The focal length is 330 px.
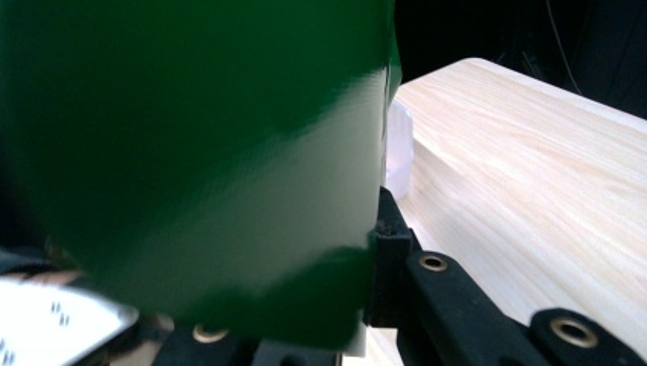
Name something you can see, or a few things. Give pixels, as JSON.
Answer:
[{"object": "glossy green sheet", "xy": [199, 153]}]

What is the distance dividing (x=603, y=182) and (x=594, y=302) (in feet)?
0.45

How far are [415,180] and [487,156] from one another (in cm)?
8.8

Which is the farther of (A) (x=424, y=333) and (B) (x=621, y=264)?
(B) (x=621, y=264)

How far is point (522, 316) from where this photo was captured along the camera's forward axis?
0.811 feet

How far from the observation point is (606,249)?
270 millimetres

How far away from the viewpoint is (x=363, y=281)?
7.4cm

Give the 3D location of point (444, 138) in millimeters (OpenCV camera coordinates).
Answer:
(155, -57, 422)

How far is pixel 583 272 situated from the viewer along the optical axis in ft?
0.86

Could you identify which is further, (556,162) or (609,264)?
(556,162)

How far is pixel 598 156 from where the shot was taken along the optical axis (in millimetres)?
343

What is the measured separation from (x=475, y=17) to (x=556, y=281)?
4.011 ft

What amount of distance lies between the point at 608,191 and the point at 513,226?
97 millimetres

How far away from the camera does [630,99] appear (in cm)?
104.9

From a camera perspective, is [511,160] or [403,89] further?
[403,89]

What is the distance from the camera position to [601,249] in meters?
0.27

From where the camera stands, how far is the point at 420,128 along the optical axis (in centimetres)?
44.8

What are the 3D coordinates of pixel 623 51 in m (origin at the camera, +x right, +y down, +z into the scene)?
(0.927, -0.407, 1.019)
